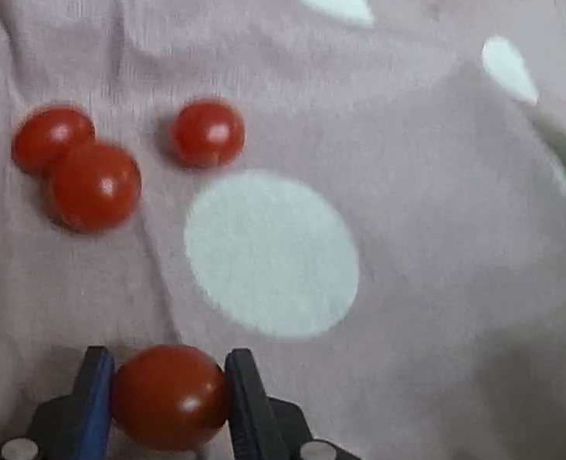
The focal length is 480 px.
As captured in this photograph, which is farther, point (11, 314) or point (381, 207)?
point (381, 207)

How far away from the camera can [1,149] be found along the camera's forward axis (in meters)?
0.127

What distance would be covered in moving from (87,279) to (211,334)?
1.73 inches

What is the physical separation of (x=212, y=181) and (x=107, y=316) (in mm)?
71

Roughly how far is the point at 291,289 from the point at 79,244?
76 millimetres

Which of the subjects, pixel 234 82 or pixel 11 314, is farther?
pixel 234 82

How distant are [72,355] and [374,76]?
0.204 m

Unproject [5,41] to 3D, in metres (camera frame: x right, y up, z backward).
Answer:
(-0.103, 0.075, -0.149)

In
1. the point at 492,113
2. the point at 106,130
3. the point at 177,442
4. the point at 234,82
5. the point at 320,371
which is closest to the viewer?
the point at 177,442

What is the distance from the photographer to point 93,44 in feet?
0.561

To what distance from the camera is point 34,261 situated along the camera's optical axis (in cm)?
13.6

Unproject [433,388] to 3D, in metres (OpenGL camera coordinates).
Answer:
(0.059, -0.058, -0.166)

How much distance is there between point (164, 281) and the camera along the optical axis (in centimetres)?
15.3

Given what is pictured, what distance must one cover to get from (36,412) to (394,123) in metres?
0.215

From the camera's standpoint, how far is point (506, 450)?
0.527 ft

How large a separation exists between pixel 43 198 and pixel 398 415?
14.6cm

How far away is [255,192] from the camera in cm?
19.0

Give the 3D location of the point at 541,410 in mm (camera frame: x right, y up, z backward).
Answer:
(118, -75, -175)

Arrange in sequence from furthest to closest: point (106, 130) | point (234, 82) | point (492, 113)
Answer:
point (492, 113) → point (234, 82) → point (106, 130)

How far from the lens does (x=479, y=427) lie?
0.163m

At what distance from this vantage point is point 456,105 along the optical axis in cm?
25.7

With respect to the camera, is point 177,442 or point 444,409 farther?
point 444,409

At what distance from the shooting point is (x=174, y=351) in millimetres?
110
